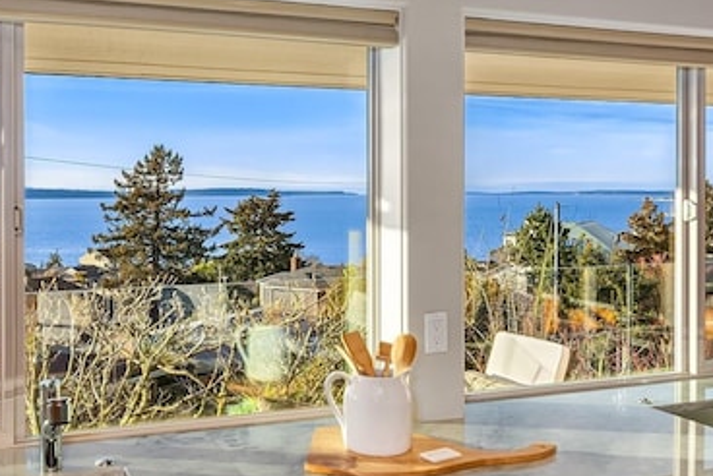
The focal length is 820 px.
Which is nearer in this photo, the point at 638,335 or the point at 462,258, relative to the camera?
the point at 462,258

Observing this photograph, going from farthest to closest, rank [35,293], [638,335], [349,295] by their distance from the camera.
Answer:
1. [638,335]
2. [349,295]
3. [35,293]

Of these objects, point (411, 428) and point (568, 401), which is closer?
point (411, 428)

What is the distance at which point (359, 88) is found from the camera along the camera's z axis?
2.23 metres

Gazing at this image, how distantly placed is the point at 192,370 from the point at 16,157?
0.69 m

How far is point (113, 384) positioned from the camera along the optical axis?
1.99 metres

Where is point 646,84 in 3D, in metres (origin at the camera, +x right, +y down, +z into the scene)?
(0.91, -0.49, 2.66)

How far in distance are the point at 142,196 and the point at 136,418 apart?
1.82 ft

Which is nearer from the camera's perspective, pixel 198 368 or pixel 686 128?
pixel 198 368

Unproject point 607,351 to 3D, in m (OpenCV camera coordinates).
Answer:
(0.77, 0.35, 2.65)

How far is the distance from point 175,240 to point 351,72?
2.18ft

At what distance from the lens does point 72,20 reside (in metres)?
1.79

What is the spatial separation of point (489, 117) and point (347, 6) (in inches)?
22.8

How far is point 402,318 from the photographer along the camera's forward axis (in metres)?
2.15

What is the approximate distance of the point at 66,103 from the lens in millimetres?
1904

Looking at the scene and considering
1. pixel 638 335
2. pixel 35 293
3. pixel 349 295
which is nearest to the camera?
pixel 35 293

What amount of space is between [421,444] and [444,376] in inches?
12.5

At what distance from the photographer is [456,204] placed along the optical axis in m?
2.19

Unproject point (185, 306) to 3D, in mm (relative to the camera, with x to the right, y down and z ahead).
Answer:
(-437, 175, 2060)

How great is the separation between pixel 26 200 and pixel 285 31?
750mm

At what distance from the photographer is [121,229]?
1.99 meters

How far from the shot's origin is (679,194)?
2.74m

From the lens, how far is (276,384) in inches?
85.5
